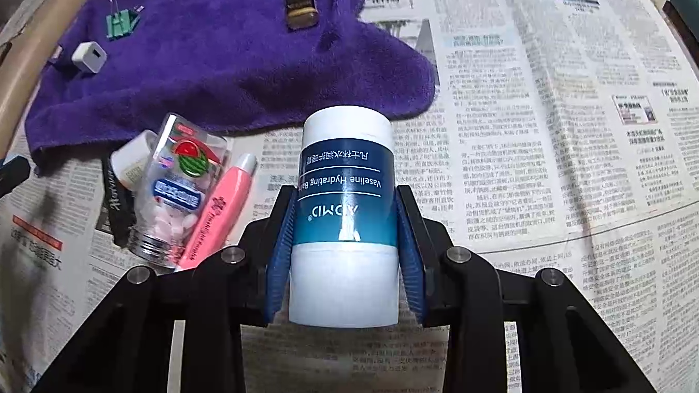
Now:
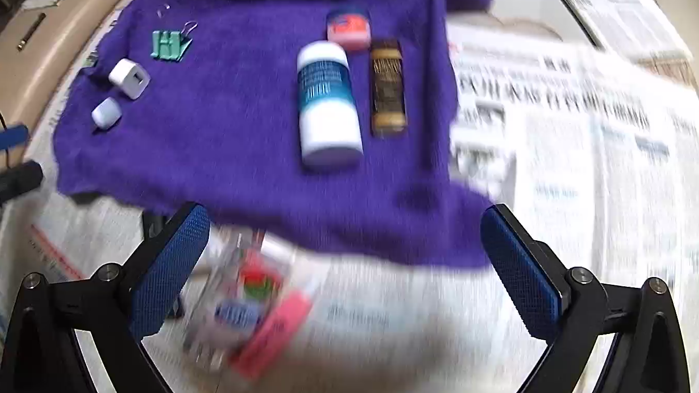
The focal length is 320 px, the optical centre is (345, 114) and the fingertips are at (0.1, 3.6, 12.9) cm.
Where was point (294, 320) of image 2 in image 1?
[234, 197]
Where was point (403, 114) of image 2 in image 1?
[313, 5]
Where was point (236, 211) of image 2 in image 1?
[171, 96]
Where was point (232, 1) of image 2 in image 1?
out of view
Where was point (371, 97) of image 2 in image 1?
[286, 4]
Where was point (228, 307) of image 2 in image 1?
[165, 180]
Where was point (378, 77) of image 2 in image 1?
out of view
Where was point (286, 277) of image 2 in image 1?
[223, 160]
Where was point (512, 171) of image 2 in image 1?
[426, 31]
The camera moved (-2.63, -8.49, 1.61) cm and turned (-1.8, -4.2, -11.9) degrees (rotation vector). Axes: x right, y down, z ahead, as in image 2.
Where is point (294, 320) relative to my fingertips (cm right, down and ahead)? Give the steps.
Match in image 1: (234, 197)
Lens distortion: too large to triangulate
Depth ≈ 14.5 cm
Right of the camera ≈ -2.7 cm
Down from the camera ≈ 11.1 cm
Offset = (right, down, depth) - fingertips = (-2.7, 11.1, 14.5) - (0.1, 3.6, 12.9) = (-2.8, 7.5, 1.6) cm
Between the fingers? no
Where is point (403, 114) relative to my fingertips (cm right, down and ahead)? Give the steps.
Match in image 1: (313, 5)
Lens distortion: small
Corrected for the turn = (313, 5) rotated by (1.8, 4.2, 11.9) degrees = (361, -8)
Parallax in y = -8 - 114 = -122 px
Pixels from centre = -8 - 114 = -122 px
Depth = (focal length * move down - pixels from centre * move ahead) / parallax = (320 * (-8.49) - (-122) * 1.61) / (-122) = (-2716.8 - (-196.42)) / (-122) = -2520.38 / (-122) = 20.7 cm
Right of the camera = (x - centre x) * depth / focal length = (403 - 345) * 20.7 / 320 = 3.8 cm
Down from the camera = (y - centre y) * depth / focal length = (114 - 114) * 20.7 / 320 = 0.0 cm
Offset = (right, down, depth) - fingertips = (3.8, 0.0, 20.7) - (0.1, 3.6, 12.9) = (3.7, -3.6, 7.8) cm
Between the fingers? no
